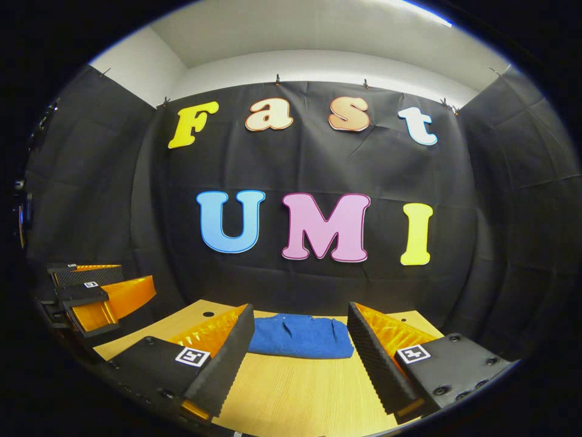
(1) Is the spot at pixel (346, 366) more remote from the camera than the spot at pixel (162, 231)? True or false?
Solution: false
(2) Say how far the garment near (299, 335) is from the spot at pixel (355, 85). In centimeters, please.
Solution: roughly 139.3 centimetres
(3) What distance is the spot at pixel (355, 85) from the camera at (centimeters)?
Solution: roughly 79.5 centimetres
